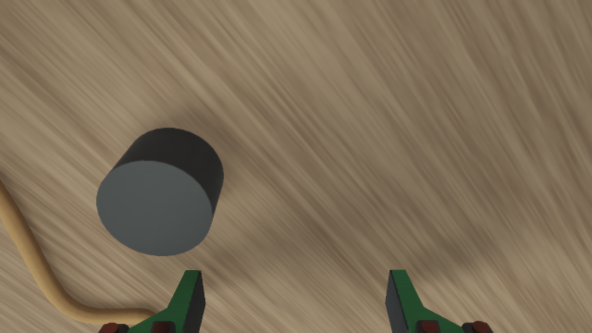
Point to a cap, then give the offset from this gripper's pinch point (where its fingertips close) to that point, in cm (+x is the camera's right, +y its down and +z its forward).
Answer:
(162, 192), offset (-3.6, -3.7, -4.0)

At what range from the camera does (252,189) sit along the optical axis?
13.7 cm

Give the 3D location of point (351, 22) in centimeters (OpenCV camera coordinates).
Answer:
(1.5, -3.9, 11.3)

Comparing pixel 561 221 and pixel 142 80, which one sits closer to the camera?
pixel 142 80

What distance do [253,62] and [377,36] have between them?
3.5cm

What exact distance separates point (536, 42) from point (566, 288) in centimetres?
9.9

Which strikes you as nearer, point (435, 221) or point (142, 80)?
point (142, 80)

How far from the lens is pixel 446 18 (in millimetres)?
113

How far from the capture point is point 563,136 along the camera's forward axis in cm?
12.9

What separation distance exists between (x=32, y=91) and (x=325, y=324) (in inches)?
5.15

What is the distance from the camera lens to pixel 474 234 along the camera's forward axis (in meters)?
0.147

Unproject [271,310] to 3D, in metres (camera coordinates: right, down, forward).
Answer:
(-0.010, 0.056, 0.163)

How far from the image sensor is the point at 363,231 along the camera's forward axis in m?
0.146

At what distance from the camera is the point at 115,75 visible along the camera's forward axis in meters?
0.119

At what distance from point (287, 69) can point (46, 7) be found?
6.6 cm

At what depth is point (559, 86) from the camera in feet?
0.400

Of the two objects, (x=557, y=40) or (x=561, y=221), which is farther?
(x=561, y=221)

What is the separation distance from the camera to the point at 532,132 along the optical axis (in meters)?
0.129
